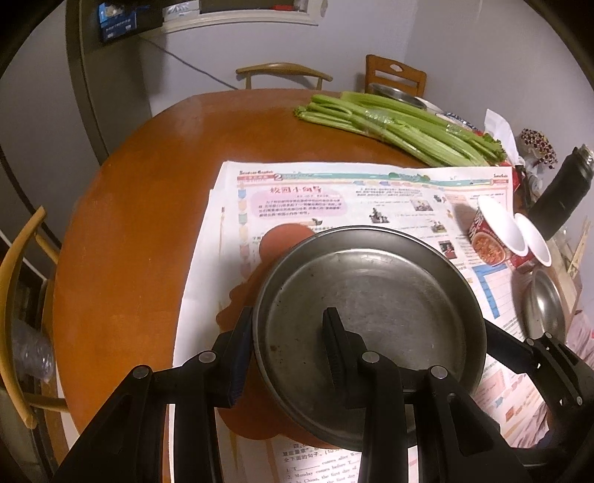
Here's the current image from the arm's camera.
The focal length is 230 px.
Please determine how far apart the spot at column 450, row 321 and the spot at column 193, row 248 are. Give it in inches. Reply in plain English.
The distance is about 8.7 inches.
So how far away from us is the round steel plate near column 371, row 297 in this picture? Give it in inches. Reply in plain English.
Its depth is about 5.4 inches.
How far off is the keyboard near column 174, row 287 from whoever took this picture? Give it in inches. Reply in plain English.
I can't spot any keyboard.
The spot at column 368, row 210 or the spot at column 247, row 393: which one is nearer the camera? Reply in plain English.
The nearer one is the spot at column 247, row 393.
